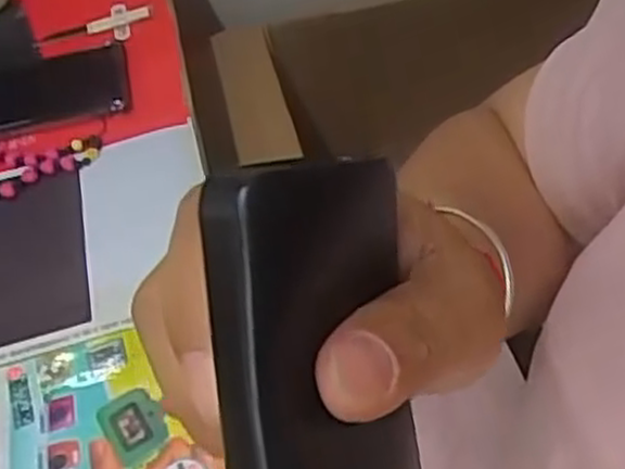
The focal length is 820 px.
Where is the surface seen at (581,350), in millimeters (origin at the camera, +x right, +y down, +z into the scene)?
(101, 44, 305)

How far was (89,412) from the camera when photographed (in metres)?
0.480

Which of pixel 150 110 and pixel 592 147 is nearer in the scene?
pixel 592 147

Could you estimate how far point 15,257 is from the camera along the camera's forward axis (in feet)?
1.877

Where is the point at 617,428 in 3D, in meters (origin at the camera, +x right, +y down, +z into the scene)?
(0.104, 0.066, 0.276)

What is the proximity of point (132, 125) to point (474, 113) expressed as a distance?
292mm

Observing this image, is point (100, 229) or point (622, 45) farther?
point (100, 229)

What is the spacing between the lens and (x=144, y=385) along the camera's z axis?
482mm

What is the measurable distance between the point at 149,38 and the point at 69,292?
0.226m

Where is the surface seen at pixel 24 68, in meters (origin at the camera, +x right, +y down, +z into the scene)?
(-0.226, -0.131, 0.656)

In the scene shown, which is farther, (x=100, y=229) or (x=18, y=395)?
(x=100, y=229)

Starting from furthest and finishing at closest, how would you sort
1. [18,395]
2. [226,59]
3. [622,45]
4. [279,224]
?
1. [226,59]
2. [18,395]
3. [622,45]
4. [279,224]

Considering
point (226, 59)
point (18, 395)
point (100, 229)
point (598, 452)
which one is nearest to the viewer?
point (598, 452)

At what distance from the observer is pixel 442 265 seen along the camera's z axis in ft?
0.649

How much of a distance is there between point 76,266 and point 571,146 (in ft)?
1.203

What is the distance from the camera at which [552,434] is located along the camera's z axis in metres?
0.310

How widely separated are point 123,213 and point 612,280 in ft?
1.387

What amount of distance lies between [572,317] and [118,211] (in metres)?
0.404

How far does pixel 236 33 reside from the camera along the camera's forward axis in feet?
2.703

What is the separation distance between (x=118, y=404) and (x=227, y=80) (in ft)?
1.563

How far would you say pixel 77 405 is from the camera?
485 mm

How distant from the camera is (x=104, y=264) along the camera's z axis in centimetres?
64.7

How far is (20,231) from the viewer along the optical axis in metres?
0.576
